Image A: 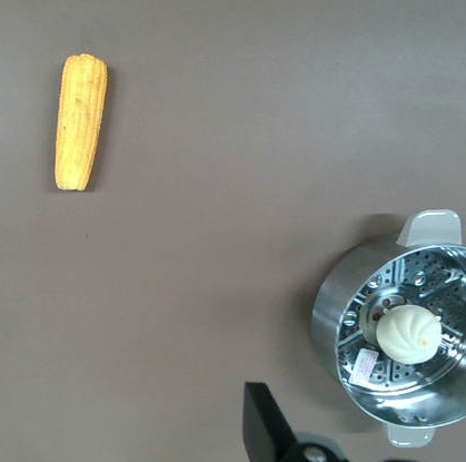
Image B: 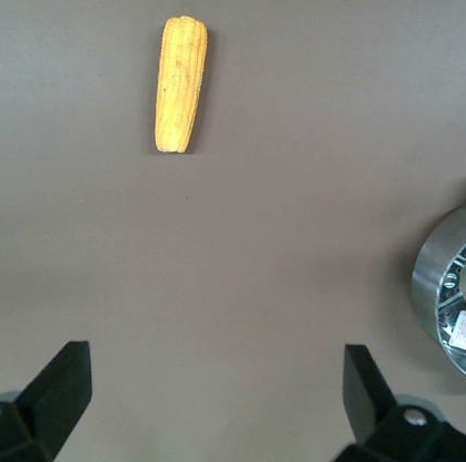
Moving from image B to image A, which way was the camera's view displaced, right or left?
Right.
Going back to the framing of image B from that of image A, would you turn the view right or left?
Left.
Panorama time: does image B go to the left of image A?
Yes.
